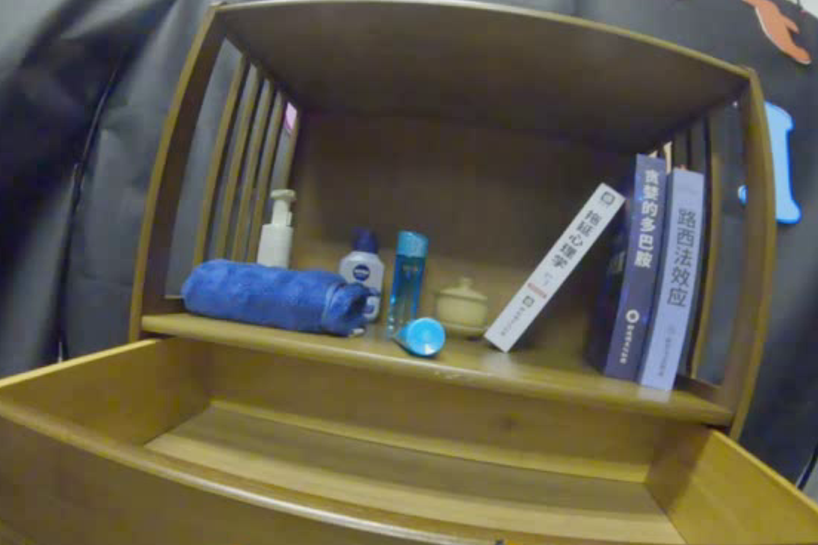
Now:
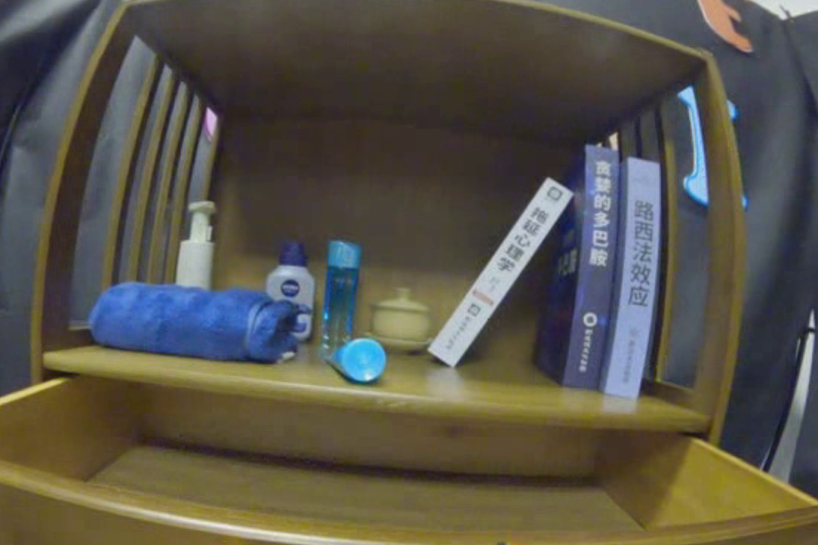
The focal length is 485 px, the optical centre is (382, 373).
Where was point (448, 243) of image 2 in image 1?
[509, 238]
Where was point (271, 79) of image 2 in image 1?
[350, 80]
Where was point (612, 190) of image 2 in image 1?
[659, 197]
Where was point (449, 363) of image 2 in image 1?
[503, 348]
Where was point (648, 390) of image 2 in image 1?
[681, 384]
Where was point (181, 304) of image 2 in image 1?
[267, 280]
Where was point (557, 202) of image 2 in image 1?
[610, 206]
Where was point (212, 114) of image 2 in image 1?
[292, 110]
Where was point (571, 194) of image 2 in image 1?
[622, 199]
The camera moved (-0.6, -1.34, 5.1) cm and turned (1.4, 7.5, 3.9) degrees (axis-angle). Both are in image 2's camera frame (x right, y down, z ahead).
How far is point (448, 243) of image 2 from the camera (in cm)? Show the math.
In image 1: (509, 238)
Lens distortion: too large to triangulate
Estimated depth ≈ 63.0 cm
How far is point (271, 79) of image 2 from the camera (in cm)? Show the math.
In image 1: (350, 80)
Lens distortion: too large to triangulate
Estimated depth ≈ 46.8 cm
